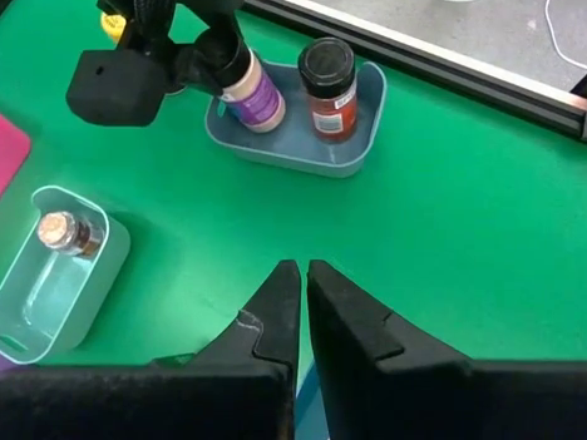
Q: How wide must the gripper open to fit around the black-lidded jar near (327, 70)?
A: About 0.040 m, judging by the image.
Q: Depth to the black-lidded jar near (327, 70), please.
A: The camera is 0.314 m from the black-lidded jar near (327, 70).
